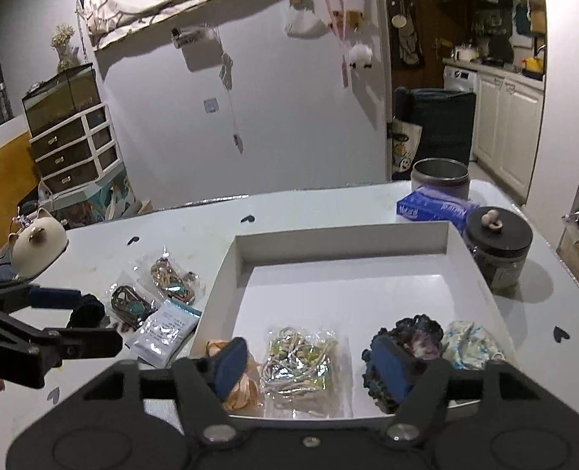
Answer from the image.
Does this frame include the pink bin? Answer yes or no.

no

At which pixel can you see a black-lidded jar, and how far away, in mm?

x=497, y=243, 319 millimetres

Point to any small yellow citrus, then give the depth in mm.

not in this picture

